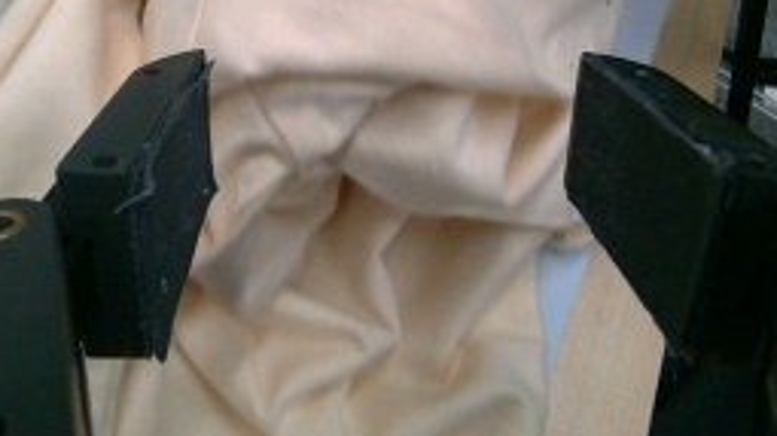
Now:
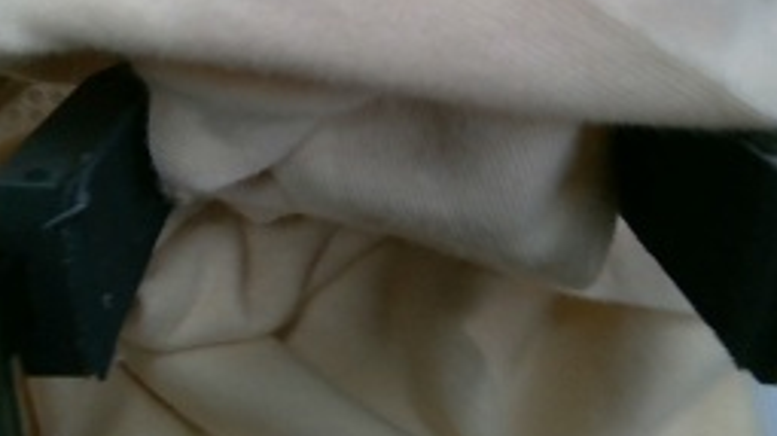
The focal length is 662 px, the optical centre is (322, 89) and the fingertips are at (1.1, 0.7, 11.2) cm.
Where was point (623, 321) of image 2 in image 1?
[475, 229]
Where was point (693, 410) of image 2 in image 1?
[508, 295]
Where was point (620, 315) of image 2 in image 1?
[475, 225]
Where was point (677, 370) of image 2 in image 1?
[499, 263]
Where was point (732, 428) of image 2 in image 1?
[528, 311]
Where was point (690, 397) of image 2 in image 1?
[505, 284]
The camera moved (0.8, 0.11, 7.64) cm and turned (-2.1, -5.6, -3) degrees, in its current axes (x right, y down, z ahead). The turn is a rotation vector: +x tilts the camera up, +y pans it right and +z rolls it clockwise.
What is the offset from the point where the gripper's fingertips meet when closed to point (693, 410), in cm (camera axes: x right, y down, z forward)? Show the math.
Match in image 1: (508, 295)
Lens distortion: small
Without the rotation = (508, 295) rotated by (2.1, 5.6, 3) degrees = (567, 286)
Parallax in x = 567 - 693 = -126 px
Pixels from centre = 567 - 322 = 245 px
Depth = (focal length · move right - pixels from centre · move ahead) / parallax = (662 · 0.8 - 245 · 7.64) / (-126) = (529.6 - 1871.8) / (-126) = -1342.2 / (-126) = 10.7 cm
Right of the camera = (x - centre x) · depth / focal length = (693 - 322) · 10.7 / 662 = 6.0 cm
Down from the camera = (y - centre y) · depth / focal length = (410 - 89) · 10.7 / 662 = 5.2 cm
Offset = (right, down, depth) - fingertips = (6.0, 5.2, 10.7) - (1.1, 0.7, 11.2) = (4.9, 4.5, -0.5) cm
Between the fingers? no
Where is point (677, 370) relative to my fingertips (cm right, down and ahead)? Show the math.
Match in image 1: (499, 263)
Lens distortion: small
Without the rotation = (499, 263) rotated by (2.1, 5.6, 3) degrees = (559, 253)
Parallax in x = 559 - 677 = -118 px
Pixels from centre = 559 - 322 = 237 px
Depth = (focal length · move right - pixels from centre · move ahead) / parallax = (662 · 0.8 - 237 · 7.64) / (-118) = (529.6 - 1810.68) / (-118) = -1281.08 / (-118) = 10.9 cm
Right of the camera = (x - centre x) · depth / focal length = (677 - 322) · 10.9 / 662 = 5.8 cm
Down from the camera = (y - centre y) · depth / focal length = (370 - 89) · 10.9 / 662 = 4.6 cm
Offset = (right, down, depth) - fingertips = (5.8, 4.6, 10.9) - (1.1, 0.7, 11.2) = (4.7, 3.9, -0.3) cm
Between the fingers? no
